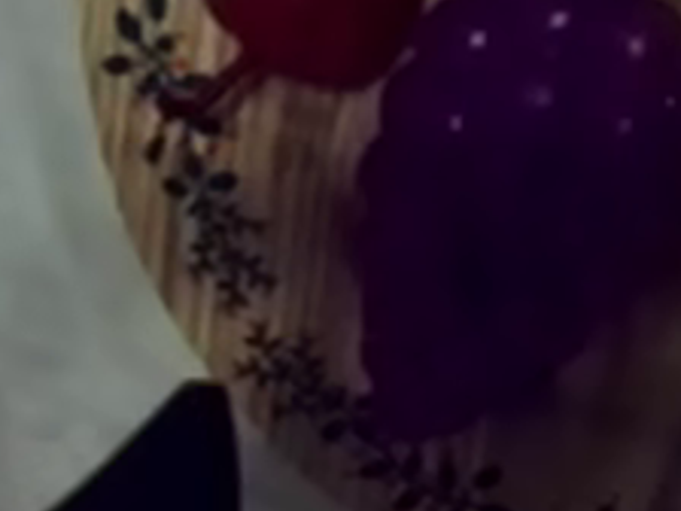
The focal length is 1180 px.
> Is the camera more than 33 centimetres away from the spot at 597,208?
no
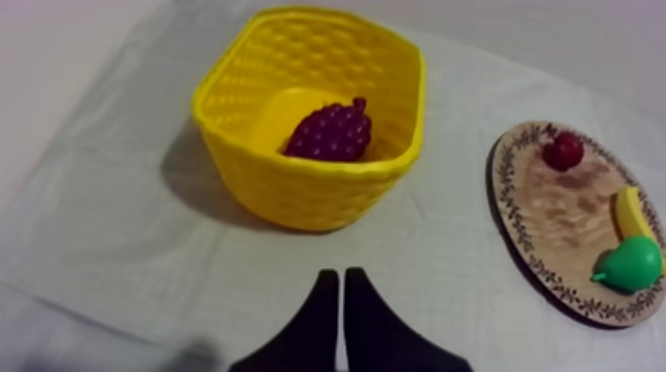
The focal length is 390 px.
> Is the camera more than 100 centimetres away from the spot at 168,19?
no
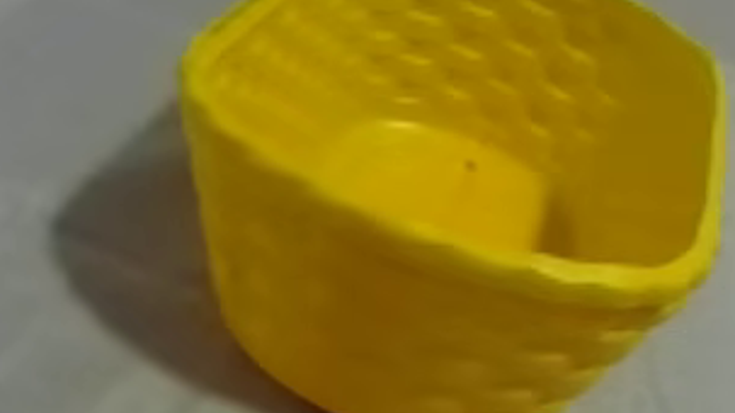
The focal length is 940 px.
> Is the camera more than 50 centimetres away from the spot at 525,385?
no
